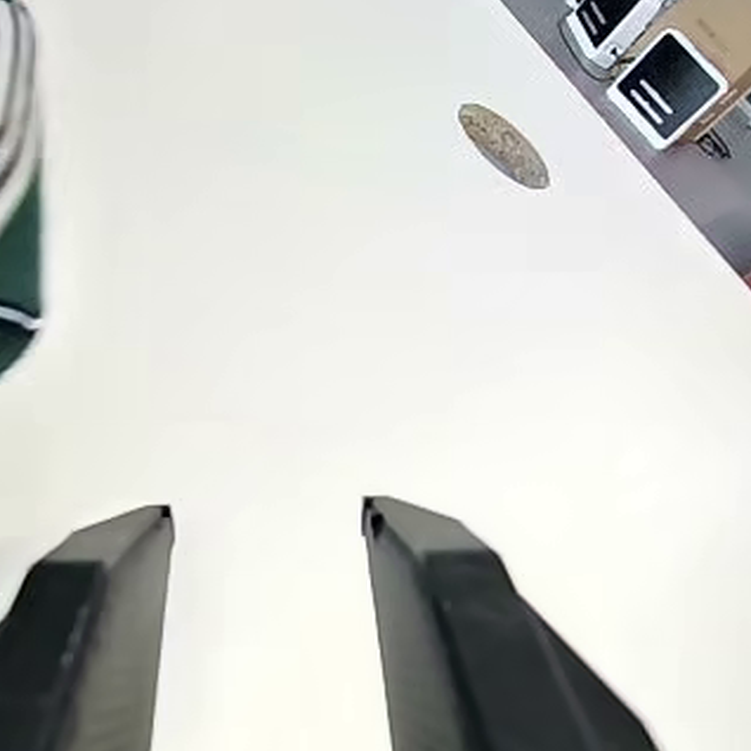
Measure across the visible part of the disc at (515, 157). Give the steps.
True span ≈ 5.9 cm
Edges: (462, 104), (545, 187)
Apparent span = sqrt((545 - 462)^2 + (187 - 104)^2) = 117 px
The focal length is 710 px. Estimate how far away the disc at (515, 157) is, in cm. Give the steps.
Distance = focal length * true span / apparent span = 710 * 5.9 / 117 = 35.8 cm
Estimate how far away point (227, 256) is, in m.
0.223
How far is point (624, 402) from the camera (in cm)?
30.3
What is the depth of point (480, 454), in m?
0.240
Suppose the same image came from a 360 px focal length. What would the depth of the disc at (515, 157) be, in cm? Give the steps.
Distance = focal length * true span / apparent span = 360 * 5.9 / 117 = 18.2 cm
